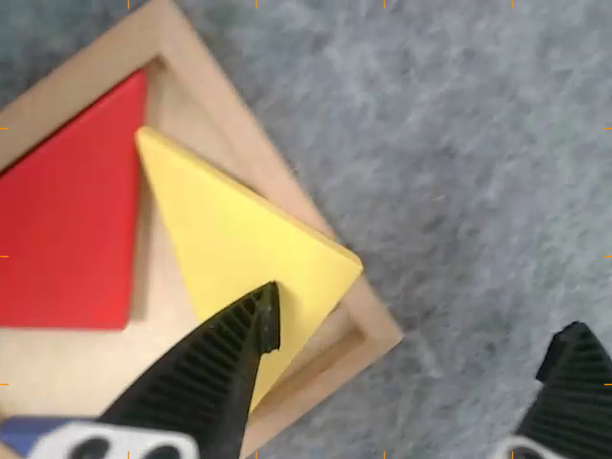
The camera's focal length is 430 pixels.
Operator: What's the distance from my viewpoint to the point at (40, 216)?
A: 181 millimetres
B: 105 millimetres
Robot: B
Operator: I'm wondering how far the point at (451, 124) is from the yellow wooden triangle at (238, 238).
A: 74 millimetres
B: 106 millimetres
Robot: A
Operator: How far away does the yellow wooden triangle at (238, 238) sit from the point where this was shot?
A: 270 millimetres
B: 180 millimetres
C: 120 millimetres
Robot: C
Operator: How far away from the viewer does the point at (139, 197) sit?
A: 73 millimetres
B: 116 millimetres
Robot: B
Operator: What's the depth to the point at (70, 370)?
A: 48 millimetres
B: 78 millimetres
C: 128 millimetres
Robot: C
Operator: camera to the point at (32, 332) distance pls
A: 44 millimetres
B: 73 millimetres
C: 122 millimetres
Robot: C
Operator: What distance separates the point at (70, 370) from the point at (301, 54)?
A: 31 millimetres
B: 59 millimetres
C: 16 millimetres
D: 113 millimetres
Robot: D
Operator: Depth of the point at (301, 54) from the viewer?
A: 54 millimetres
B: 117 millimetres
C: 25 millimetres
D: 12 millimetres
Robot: B
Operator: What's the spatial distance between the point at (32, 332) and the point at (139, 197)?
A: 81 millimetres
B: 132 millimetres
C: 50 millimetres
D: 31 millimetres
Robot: C
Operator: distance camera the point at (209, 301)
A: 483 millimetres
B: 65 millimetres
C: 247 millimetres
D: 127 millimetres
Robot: D
